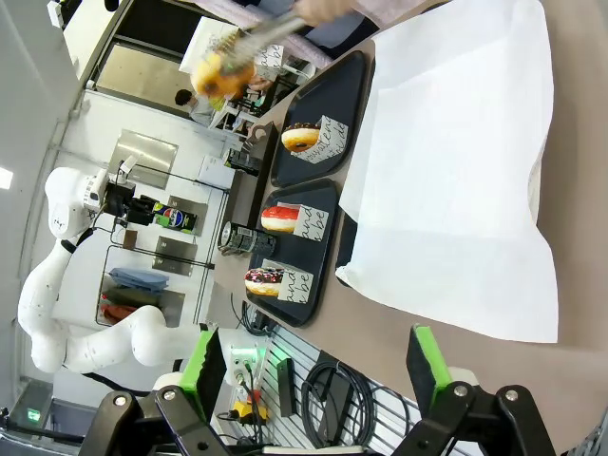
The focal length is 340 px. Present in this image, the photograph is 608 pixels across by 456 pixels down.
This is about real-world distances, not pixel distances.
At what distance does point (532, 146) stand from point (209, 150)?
4104 millimetres

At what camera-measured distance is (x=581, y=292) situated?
21.1cm

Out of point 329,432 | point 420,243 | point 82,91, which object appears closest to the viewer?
point 420,243

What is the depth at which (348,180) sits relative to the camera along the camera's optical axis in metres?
0.487

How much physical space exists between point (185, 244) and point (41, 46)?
2757 millimetres

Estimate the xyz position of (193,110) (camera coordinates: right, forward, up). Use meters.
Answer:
(-1.196, 3.403, 1.334)

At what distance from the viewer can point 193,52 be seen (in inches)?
100.86

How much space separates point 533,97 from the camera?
25.8 centimetres

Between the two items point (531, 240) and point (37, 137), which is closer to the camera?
point (531, 240)

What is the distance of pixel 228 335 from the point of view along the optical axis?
1038mm

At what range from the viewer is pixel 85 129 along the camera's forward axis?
11.118ft

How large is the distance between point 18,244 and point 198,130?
256.2cm

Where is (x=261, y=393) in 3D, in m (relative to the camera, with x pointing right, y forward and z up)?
(-0.131, 0.965, -0.483)

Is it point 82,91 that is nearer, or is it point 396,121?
point 396,121

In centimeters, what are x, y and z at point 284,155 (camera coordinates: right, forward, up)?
(-5.0, 83.7, 19.7)

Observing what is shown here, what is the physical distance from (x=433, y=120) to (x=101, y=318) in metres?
4.108

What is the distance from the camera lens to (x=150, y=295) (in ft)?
12.045

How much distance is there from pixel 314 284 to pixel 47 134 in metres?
3.928

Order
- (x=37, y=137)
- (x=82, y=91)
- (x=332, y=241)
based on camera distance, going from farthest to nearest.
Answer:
(x=82, y=91)
(x=37, y=137)
(x=332, y=241)

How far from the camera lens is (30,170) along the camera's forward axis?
2.828 meters

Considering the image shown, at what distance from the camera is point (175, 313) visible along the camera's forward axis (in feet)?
12.454

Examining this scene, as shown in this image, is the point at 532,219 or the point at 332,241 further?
the point at 332,241

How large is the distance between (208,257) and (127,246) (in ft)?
3.184
